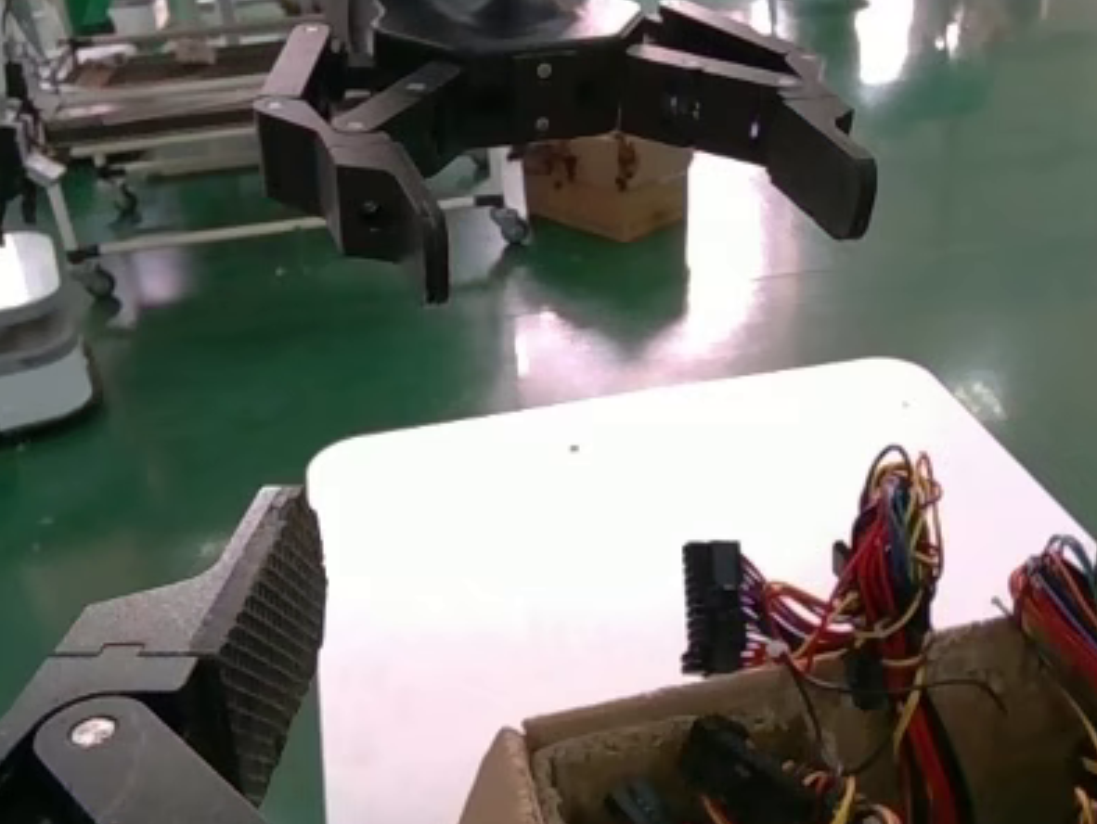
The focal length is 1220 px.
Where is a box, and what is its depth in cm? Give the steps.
Location: (602, 179)
Endpoints: (524, 187), (686, 187)
Size in the image = 686 − 524 = 162 px
Physical size ≈ 43.1 cm
Distance from the camera = focal length × physical size ÷ size in the image = 1220 × 43.1 ÷ 162 = 324.6 cm
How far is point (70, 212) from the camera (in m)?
3.358
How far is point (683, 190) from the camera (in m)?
3.244
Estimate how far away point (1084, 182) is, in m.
3.304
